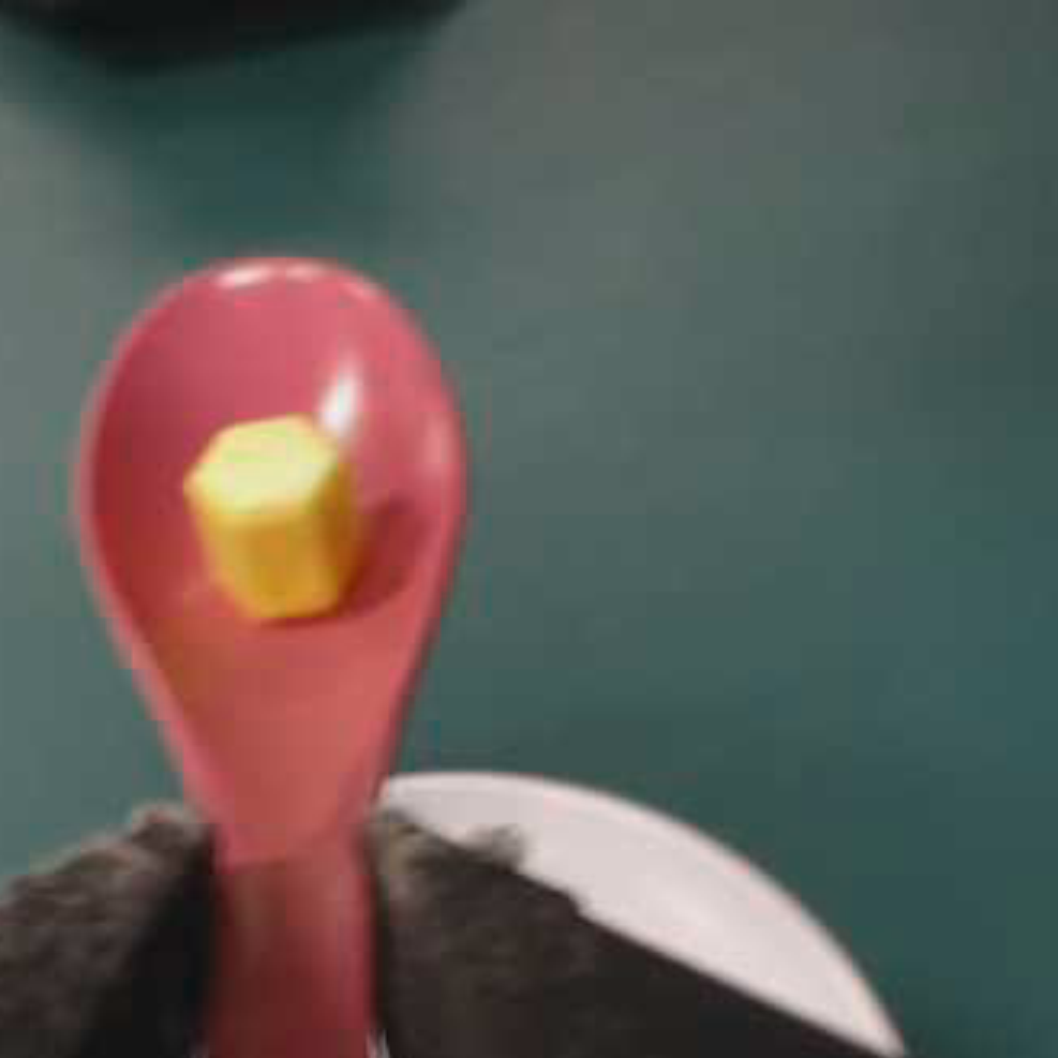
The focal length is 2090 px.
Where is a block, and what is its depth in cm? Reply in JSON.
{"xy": [268, 519], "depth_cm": 18.8}
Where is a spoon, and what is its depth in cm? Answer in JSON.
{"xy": [268, 615], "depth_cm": 19.7}
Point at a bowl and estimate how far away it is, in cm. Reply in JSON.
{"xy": [693, 898], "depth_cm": 35.9}
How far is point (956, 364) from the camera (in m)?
0.49
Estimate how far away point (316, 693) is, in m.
0.19
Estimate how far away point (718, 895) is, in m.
0.35
